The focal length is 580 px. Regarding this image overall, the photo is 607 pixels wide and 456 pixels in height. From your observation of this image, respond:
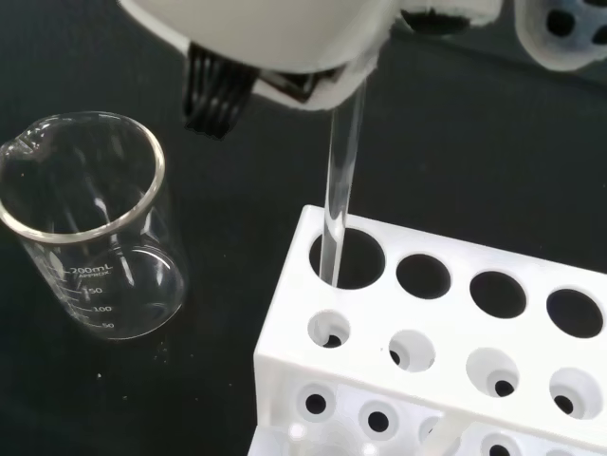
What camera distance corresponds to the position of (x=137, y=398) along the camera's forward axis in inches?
11.17

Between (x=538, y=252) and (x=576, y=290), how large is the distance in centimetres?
11.7

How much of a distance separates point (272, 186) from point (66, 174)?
0.420 feet

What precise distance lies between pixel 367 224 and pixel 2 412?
19.5 cm

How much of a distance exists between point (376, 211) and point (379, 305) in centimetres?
14.2

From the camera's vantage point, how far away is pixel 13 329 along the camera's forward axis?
0.990 ft

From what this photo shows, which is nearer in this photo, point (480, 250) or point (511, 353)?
point (511, 353)

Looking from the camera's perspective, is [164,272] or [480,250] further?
[164,272]

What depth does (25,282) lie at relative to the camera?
31.7cm

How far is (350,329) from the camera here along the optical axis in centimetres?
21.2

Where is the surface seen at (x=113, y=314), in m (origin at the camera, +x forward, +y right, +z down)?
(0.275, -0.091, 0.041)

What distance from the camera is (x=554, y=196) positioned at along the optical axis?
0.366m

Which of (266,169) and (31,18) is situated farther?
(31,18)

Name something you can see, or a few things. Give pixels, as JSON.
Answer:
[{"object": "beaker", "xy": [85, 223]}]

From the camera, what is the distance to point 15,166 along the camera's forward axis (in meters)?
0.250

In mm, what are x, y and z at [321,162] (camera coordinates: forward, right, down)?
(376, 10, -43)

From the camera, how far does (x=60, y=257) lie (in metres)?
0.232

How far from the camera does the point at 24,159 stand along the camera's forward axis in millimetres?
255
